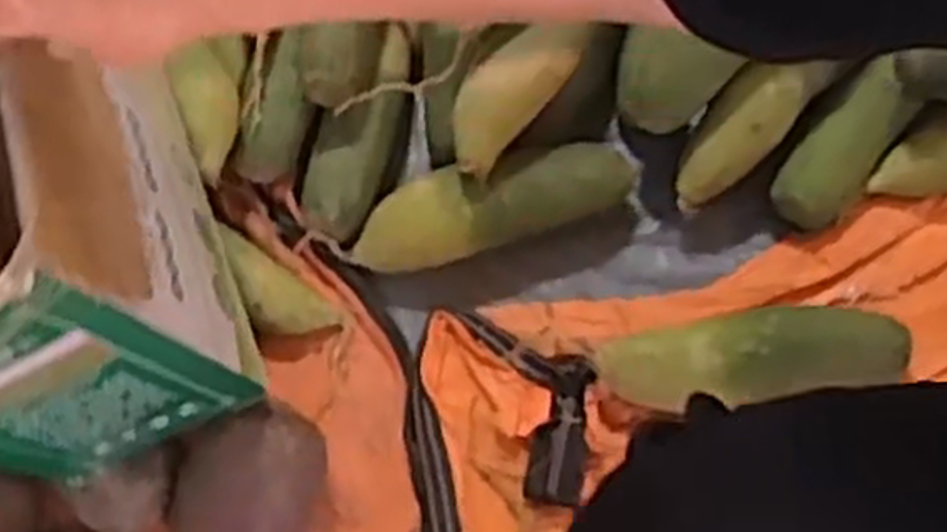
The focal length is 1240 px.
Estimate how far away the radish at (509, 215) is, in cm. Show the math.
Edge pixels: (347, 259), (637, 165)
Physical size ≈ 20.9 cm
Size in the image = √((637 − 347)² + (259 − 165)²) = 305 px
Depth = focal length × physical size ÷ size in the image = 1240 × 20.9 ÷ 305 = 85.0 cm
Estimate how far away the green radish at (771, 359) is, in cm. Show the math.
Edge pixels: (598, 380), (910, 333)
Physical size ≈ 20.7 cm
Size in the image = √((910 − 598)² + (380 − 333)²) = 316 px
Depth = focal length × physical size ÷ size in the image = 1240 × 20.7 ÷ 316 = 81.2 cm
